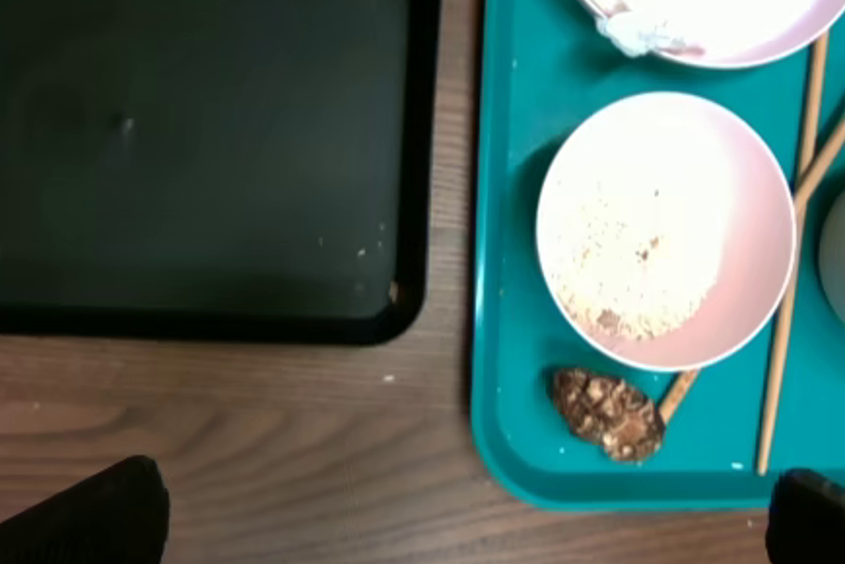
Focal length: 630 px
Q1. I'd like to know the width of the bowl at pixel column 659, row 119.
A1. 4.5 inches

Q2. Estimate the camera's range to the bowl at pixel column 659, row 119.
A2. 11.1 inches

